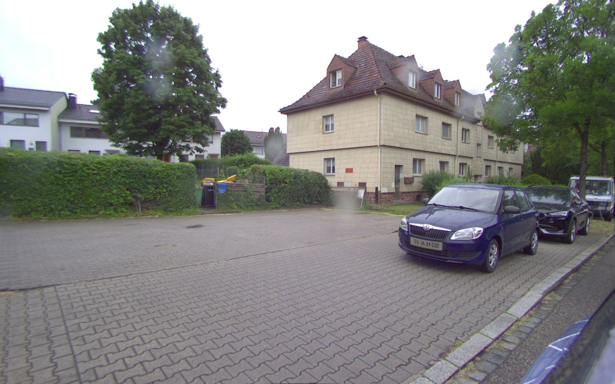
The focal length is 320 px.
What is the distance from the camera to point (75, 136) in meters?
37.2

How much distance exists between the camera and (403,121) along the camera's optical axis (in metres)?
18.5

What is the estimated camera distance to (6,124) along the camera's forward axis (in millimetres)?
31806

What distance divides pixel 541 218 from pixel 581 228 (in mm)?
4625

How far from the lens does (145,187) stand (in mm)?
11811

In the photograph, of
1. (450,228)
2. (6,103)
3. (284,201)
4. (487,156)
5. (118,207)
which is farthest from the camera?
(6,103)

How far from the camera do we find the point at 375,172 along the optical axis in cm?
1784

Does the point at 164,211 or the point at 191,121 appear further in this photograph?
the point at 191,121

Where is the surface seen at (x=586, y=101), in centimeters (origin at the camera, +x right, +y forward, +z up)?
(1091, 1227, 322)

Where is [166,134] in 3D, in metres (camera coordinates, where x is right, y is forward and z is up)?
(-11.01, 25.49, 4.15)

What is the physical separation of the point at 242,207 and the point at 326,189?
18.9 feet

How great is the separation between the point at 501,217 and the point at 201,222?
8.06 meters

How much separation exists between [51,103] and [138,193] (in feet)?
102

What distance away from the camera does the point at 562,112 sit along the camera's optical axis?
11.4m

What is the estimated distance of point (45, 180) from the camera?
9.80 meters

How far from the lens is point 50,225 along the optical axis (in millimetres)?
8685

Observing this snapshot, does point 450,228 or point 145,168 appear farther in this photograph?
point 145,168

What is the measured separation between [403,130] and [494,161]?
16513 mm

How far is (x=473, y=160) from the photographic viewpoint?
26376 millimetres

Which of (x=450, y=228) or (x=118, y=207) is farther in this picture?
(x=118, y=207)

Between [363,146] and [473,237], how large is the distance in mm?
13553

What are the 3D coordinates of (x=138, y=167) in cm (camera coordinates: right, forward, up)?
(-608, 1171, 72)

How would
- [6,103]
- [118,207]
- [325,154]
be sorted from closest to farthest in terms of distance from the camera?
[118,207] → [325,154] → [6,103]
